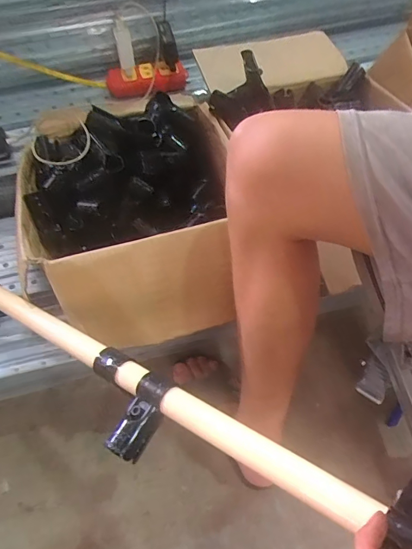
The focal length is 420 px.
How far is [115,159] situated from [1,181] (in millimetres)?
236

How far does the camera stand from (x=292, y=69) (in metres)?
0.83

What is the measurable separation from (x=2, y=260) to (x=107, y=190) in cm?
24.4

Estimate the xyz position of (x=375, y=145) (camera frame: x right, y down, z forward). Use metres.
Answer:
(0.143, -0.108, 0.360)

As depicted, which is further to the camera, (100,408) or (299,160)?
(100,408)

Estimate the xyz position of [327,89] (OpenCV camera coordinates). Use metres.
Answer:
(0.214, -0.322, 0.762)

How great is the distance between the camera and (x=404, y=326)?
1.394ft

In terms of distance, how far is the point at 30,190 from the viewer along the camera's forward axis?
2.253ft

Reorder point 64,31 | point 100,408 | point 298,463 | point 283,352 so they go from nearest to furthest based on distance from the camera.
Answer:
point 298,463, point 283,352, point 100,408, point 64,31

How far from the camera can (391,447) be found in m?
0.66

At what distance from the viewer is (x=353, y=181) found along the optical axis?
36.6 centimetres

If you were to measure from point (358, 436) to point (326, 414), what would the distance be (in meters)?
0.06

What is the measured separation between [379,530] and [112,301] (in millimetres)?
375

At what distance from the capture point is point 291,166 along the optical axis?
15.15 inches

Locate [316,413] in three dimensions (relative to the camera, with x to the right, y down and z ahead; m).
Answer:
(0.189, 0.236, 0.695)

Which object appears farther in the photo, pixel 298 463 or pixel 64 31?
pixel 64 31

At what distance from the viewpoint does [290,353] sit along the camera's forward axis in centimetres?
47.6

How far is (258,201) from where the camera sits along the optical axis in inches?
15.84

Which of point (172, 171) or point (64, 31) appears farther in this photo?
point (64, 31)

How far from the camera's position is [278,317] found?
45.8 centimetres

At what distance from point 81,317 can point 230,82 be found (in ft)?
1.84

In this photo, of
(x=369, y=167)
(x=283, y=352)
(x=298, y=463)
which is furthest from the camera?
(x=283, y=352)

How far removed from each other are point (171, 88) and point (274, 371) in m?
0.68
